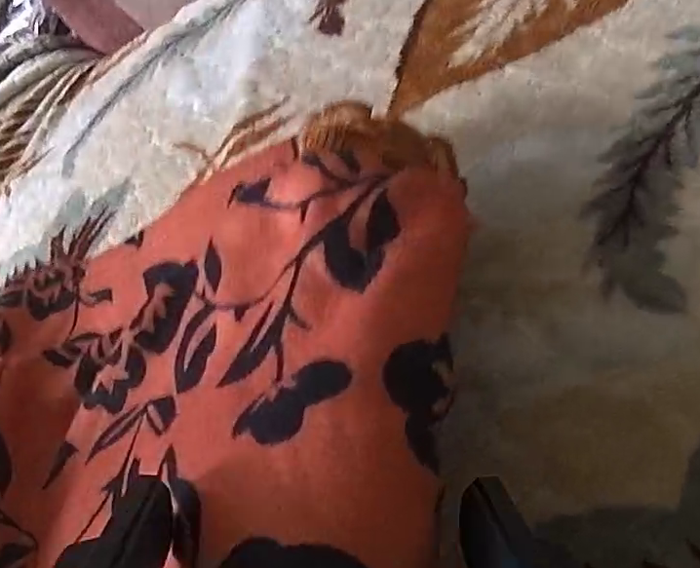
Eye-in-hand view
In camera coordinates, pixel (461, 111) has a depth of 9 inches.
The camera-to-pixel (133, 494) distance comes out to 4 inches.
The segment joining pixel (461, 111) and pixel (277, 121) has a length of 4 inches.
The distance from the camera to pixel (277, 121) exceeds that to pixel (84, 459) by 5 inches.
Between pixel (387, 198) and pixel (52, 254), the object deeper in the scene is pixel (52, 254).
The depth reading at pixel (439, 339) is 5 inches.
